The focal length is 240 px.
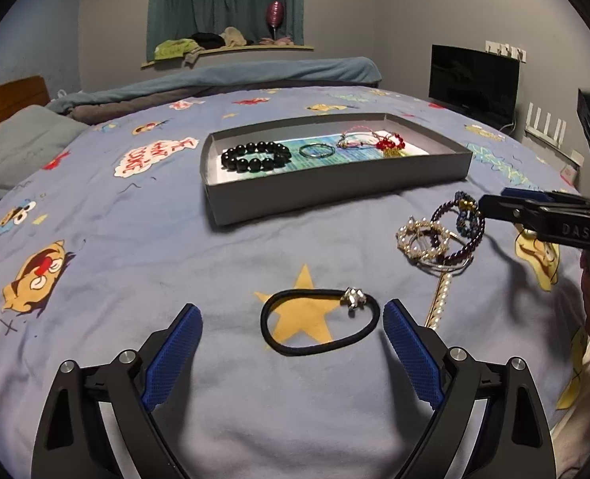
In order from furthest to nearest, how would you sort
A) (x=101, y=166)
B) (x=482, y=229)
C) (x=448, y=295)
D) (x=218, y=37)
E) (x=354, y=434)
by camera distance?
(x=218, y=37) > (x=101, y=166) > (x=482, y=229) > (x=448, y=295) > (x=354, y=434)

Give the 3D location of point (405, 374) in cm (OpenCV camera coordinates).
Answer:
(5.4, 6.7, 9.8)

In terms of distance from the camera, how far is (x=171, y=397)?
0.285ft

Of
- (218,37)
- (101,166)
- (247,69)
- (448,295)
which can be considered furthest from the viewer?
(218,37)

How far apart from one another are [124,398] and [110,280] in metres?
0.110

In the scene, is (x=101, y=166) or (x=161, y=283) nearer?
(x=161, y=283)

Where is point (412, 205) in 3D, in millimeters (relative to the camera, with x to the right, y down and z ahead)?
(104, -30, 197)

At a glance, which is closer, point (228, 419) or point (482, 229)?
point (228, 419)

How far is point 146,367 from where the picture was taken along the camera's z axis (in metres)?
0.062

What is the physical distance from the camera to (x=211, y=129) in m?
0.434

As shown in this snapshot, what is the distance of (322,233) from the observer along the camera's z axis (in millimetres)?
171

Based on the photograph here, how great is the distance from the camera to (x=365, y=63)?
3.467 feet

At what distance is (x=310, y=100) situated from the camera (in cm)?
68.2

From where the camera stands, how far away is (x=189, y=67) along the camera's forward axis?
1643 millimetres

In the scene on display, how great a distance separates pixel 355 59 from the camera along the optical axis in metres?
1.066

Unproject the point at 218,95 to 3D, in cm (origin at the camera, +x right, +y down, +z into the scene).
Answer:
(-34.2, -64.5, 91.8)

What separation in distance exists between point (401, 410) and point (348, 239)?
11.4 centimetres

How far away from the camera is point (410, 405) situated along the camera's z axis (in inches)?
3.37

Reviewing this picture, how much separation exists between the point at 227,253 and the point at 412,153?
282 millimetres

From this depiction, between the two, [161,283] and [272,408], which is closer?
[272,408]

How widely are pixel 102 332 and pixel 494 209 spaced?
0.280 metres

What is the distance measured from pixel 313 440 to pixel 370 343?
2.25 inches

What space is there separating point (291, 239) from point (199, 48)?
7.657 feet
